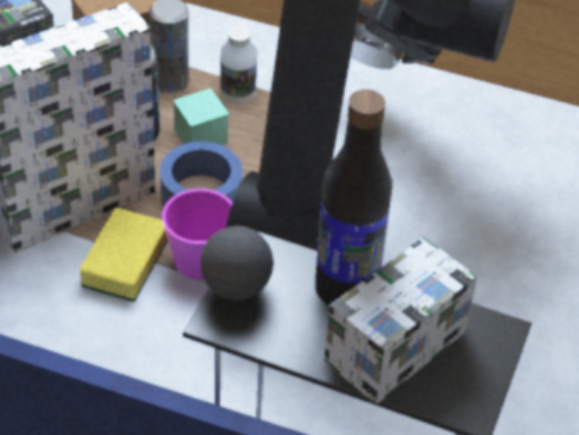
Q: I want to know how far the bottle located at [354, 202] is from the sponge located at [123, 255].
1) 0.37 meters 2) 0.57 meters 3) 0.24 meters
A: 2)
Q: If you measured straight from the surface at [438, 43] to the surface at [232, 193] with a ruler, what would you get?
1) 1.27 meters 2) 2.45 meters 3) 0.66 meters 4) 0.34 meters
A: 4)
Q: Tell me if the sponge located at [123, 255] is farther away than the ball located at [236, 262].
1) No 2) Yes
A: 2)
Q: The bottle located at [354, 202] is how far from the camera?
1) 1.15 meters 2) 0.45 meters 3) 0.72 meters
A: 1)
Q: What depth would a depth sensor at the camera report for the surface at [54, 279]?
1) 1.68 meters 2) 1.11 meters
A: 1)
